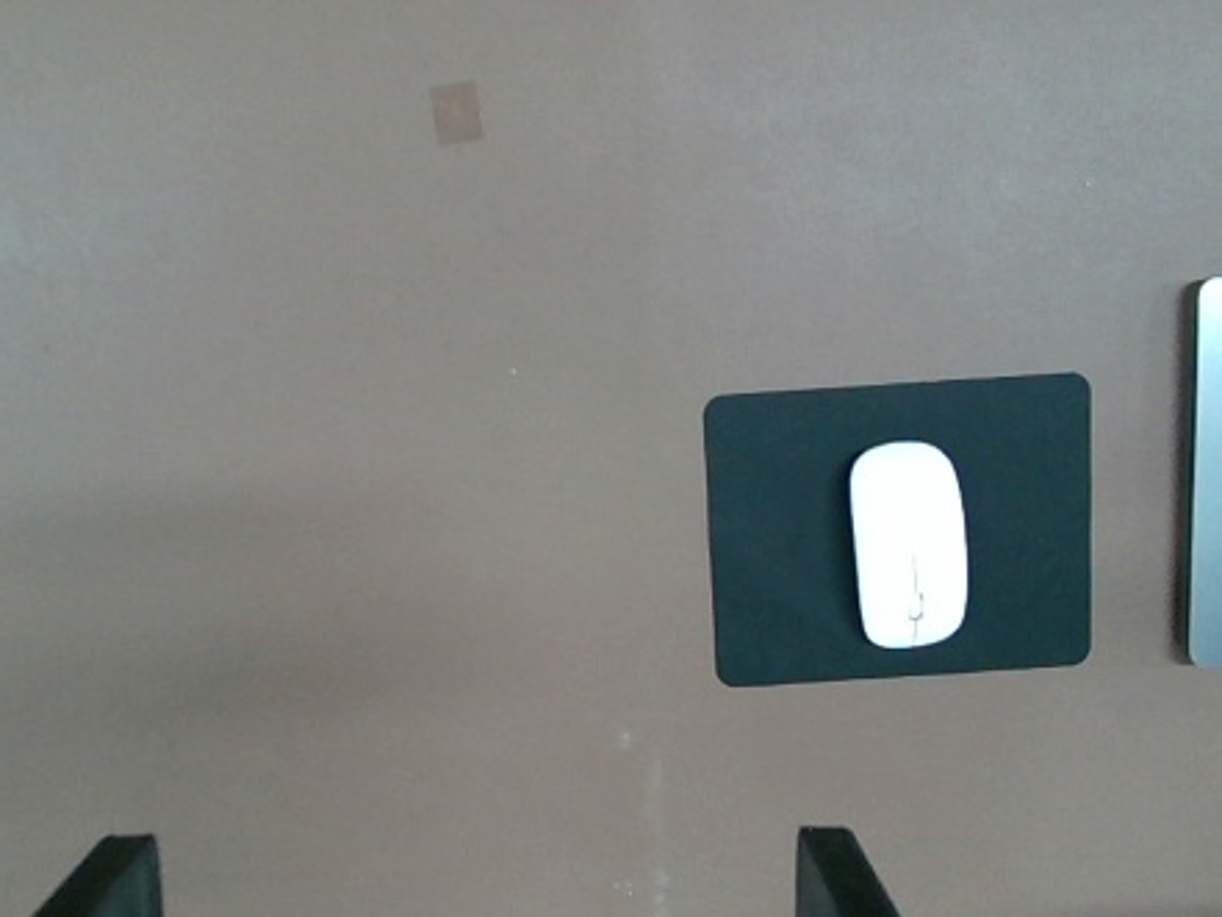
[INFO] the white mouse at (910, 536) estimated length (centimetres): 11
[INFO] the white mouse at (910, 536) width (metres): 0.06
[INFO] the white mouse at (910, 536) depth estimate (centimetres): 56
